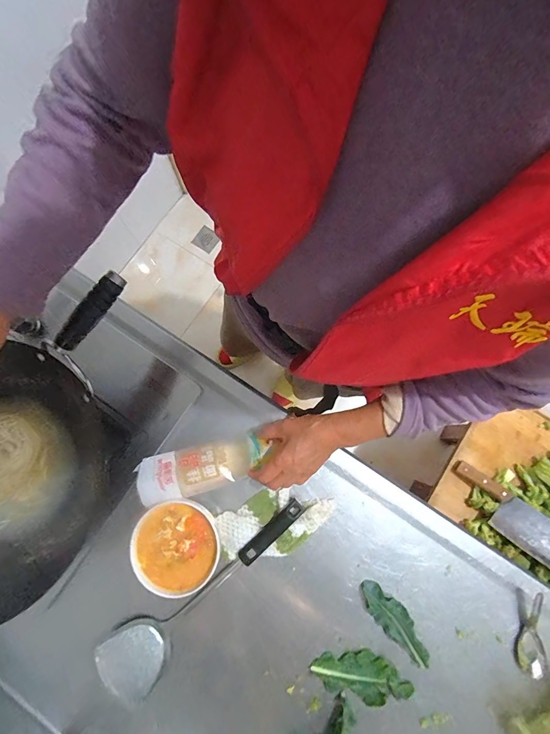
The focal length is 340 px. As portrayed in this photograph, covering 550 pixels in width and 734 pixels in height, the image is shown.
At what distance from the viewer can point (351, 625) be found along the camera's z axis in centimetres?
51.1

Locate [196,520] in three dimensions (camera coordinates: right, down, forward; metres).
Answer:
(-0.114, 0.223, 0.496)

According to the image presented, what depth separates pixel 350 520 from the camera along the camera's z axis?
1.767ft

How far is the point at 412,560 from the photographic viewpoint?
0.535 metres

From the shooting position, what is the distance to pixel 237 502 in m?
0.550

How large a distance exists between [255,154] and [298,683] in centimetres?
66.2

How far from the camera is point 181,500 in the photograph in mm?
505

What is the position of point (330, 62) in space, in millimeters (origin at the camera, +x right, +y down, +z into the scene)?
(26, -141, 158)

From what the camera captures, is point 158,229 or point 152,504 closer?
point 152,504

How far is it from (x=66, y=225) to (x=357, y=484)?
1.707ft

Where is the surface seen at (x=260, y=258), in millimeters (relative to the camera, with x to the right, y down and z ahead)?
(-12, -88, 276)

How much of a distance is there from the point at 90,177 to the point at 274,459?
388 mm

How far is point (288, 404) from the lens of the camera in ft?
4.325

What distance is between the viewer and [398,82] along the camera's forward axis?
0.519 feet

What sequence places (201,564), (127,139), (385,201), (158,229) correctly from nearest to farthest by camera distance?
(385,201)
(127,139)
(201,564)
(158,229)

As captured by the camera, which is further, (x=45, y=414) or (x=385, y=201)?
(x=45, y=414)

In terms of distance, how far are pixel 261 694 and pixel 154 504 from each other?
12.43 inches

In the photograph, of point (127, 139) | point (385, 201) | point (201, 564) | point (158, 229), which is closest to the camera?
point (385, 201)

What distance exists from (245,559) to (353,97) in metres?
0.551

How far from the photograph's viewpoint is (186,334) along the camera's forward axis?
1.392 meters

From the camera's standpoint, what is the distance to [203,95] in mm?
227

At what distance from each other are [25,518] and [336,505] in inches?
17.56

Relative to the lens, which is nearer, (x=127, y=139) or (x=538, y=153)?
(x=538, y=153)
